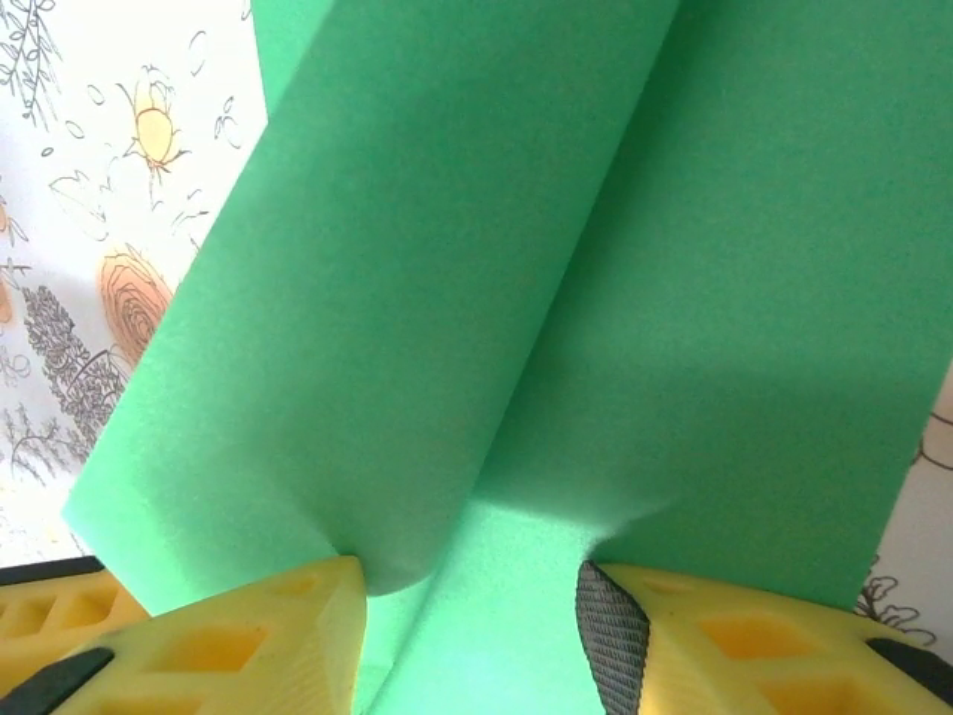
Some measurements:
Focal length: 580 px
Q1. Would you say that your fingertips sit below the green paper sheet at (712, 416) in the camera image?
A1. Yes.

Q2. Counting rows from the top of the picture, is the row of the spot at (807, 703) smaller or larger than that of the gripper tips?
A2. Larger.

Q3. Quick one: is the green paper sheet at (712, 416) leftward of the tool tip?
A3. No.

